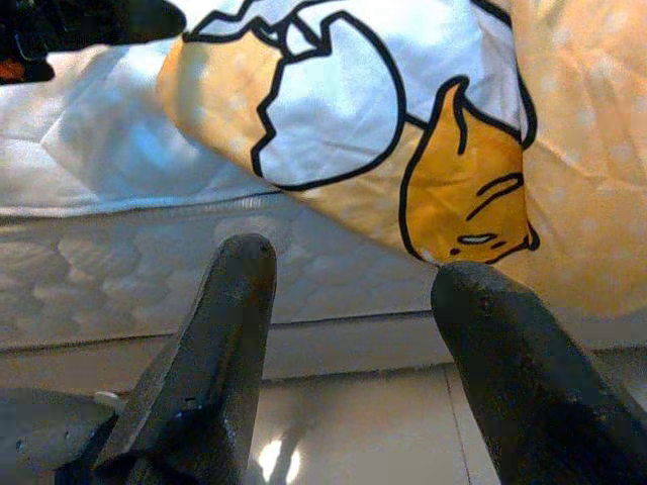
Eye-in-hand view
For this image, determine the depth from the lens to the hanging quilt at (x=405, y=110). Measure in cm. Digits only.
26.9

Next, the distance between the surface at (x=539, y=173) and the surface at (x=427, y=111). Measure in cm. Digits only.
8.7

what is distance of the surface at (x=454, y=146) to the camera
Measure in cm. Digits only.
28.0

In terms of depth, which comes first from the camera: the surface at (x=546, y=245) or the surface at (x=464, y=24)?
surface at (x=464, y=24)

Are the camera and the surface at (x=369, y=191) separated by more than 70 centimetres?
No.

